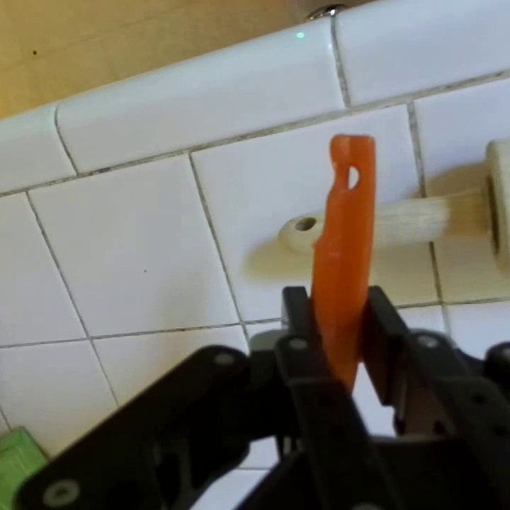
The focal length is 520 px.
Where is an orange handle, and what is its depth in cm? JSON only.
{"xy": [343, 246], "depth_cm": 15.4}
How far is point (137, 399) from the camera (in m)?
0.106
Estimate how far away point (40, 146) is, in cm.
29.9
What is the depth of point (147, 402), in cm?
10.4
